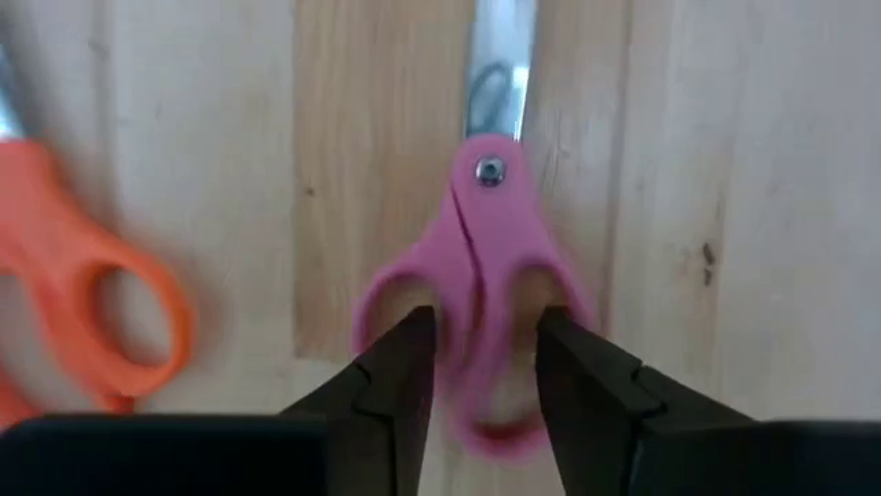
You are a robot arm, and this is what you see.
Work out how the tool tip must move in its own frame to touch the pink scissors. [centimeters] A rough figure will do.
Move 0cm right, 2cm up and 0cm forward.
